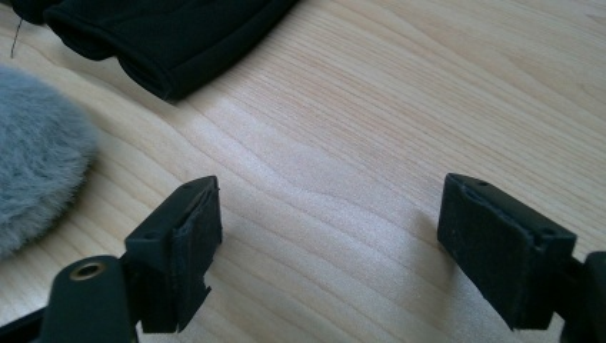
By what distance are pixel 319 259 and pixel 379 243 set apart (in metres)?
0.021

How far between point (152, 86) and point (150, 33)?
2.1cm

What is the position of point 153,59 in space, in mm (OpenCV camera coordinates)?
(-59, -44, 122)

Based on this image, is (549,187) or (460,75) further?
(460,75)

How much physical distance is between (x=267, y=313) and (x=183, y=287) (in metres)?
0.040

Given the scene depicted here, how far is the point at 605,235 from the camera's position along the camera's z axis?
4.21 inches

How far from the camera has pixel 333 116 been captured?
13.1cm

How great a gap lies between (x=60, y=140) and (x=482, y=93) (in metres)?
0.166

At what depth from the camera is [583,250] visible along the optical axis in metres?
0.104

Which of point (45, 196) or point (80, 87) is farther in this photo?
point (80, 87)

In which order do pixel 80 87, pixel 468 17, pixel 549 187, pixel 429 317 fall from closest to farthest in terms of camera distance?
1. pixel 429 317
2. pixel 549 187
3. pixel 80 87
4. pixel 468 17

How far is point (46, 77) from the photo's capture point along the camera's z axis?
14.2 centimetres

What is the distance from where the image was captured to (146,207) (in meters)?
0.111

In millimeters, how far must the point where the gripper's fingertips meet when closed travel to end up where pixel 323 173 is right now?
8

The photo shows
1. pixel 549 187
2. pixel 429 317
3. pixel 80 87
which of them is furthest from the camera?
pixel 80 87

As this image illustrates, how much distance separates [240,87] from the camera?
0.455ft

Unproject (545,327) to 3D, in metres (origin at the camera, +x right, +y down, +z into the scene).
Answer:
(0.049, 0.032, 0.063)

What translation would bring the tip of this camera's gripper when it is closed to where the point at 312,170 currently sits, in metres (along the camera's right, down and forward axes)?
(-0.005, -0.007, 0.006)

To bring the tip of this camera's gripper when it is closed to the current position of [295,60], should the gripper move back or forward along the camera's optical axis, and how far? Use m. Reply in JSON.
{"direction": "forward", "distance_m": 0.035}

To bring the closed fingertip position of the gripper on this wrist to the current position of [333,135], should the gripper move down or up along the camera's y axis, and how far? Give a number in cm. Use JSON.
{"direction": "up", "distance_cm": 2.1}

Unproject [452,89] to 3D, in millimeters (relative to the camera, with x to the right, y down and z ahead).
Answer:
(67, -37, 139)

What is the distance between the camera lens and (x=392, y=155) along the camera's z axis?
0.399 feet

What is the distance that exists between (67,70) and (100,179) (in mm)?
67

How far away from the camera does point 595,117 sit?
132 millimetres

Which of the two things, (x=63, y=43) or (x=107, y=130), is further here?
(x=63, y=43)

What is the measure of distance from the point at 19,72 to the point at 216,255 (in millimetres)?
93

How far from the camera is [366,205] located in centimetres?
11.1
